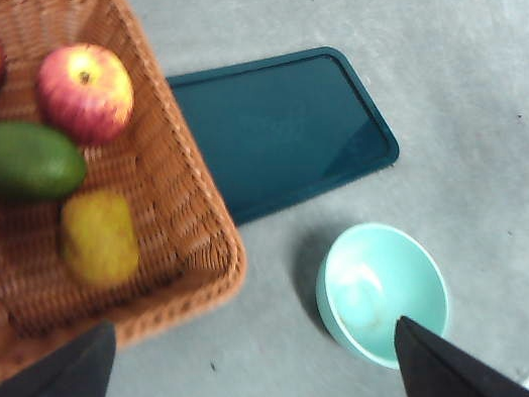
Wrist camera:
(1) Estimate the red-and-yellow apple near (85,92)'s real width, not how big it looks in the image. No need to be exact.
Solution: 7 cm, roughly.
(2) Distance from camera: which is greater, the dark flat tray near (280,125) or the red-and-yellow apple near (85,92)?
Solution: the dark flat tray
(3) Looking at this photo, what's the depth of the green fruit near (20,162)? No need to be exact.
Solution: Roughly 31 cm from the viewpoint.
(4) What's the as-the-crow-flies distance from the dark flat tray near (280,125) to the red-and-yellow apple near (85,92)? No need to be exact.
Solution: 21 cm
